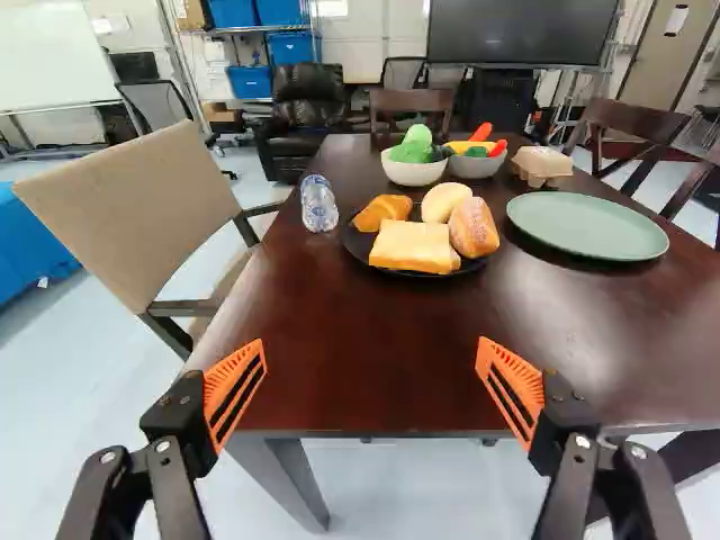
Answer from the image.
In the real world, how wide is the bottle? 2.3 inches
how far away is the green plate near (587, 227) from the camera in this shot 19.2 inches
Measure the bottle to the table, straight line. 9.2 inches
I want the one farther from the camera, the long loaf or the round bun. the round bun
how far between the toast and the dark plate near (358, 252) 3.6 inches
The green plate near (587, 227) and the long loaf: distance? 10.7 inches
